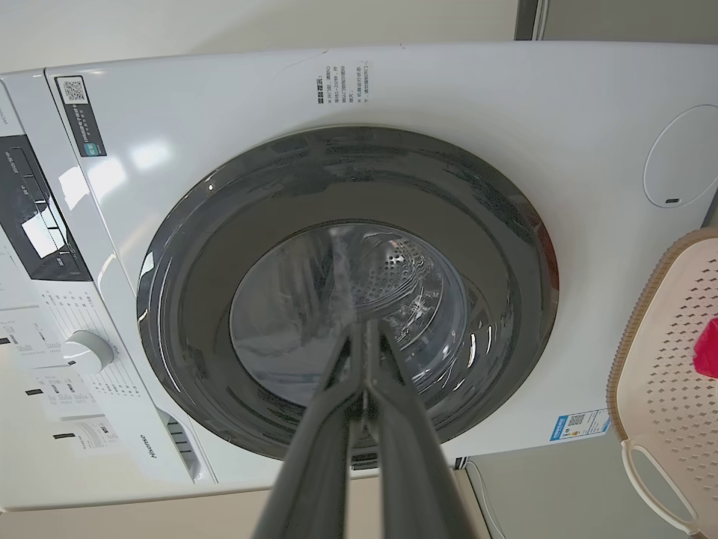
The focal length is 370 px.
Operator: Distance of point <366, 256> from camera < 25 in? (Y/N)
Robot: Y
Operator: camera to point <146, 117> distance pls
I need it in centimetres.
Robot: About 36.0 cm.
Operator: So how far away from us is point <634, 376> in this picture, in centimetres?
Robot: 45.0 cm, roughly.
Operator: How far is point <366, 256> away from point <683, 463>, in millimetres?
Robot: The distance is about 462 mm.
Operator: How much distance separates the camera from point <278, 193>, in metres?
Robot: 0.362 m, roughly.
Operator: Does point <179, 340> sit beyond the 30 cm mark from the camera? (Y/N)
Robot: Y
